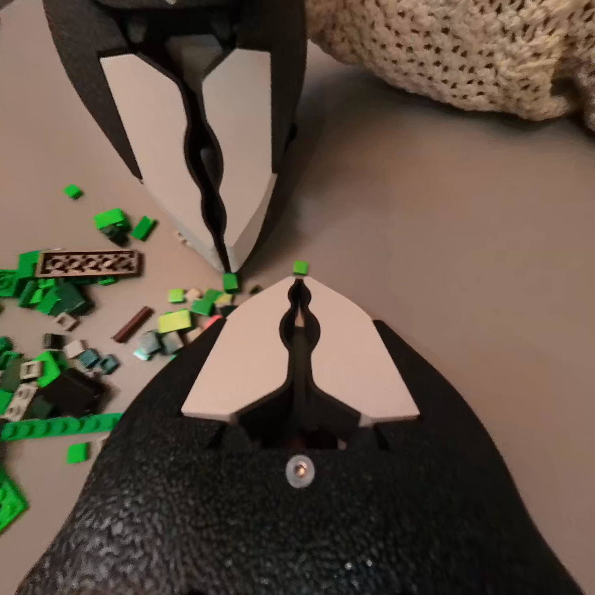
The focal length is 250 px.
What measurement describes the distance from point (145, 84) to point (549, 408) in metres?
0.235

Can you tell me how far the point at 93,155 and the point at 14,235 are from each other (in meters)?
0.071

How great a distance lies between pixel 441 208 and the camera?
0.526 ft

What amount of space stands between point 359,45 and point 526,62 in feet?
0.312

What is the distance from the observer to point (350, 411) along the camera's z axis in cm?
6.5

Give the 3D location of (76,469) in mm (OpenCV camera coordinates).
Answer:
(-107, 84, 122)

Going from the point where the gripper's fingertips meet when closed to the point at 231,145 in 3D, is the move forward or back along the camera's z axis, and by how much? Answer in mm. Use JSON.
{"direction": "back", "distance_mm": 39}

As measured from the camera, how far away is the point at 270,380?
72mm

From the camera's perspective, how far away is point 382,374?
2.93 inches

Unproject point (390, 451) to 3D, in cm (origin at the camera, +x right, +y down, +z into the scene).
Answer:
(2.1, 3.5, 5.7)

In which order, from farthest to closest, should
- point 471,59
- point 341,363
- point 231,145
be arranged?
point 471,59 → point 231,145 → point 341,363

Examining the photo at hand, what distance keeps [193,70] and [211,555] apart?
0.162 metres

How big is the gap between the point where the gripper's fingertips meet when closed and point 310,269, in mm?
12

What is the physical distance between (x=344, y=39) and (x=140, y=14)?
12.3cm

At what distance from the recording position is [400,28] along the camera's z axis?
0.142 metres

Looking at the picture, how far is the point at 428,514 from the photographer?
4.4 centimetres

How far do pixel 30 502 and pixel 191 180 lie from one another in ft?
0.552

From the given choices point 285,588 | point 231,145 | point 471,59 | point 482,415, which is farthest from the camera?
point 471,59

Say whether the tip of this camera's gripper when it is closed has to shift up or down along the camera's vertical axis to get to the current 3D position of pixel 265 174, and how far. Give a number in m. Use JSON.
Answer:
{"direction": "up", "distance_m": 0.046}

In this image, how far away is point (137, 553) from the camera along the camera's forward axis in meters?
0.040

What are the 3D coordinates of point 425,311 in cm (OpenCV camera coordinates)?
(7.3, 0.8, 14.2)

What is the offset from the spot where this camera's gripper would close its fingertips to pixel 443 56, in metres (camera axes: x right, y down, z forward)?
(0.087, -0.135, 0.005)

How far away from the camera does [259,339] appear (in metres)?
0.087

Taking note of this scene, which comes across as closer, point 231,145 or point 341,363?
point 341,363

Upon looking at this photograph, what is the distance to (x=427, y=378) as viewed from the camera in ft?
0.241

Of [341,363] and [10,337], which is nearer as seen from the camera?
[341,363]

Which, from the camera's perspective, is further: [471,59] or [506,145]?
[506,145]
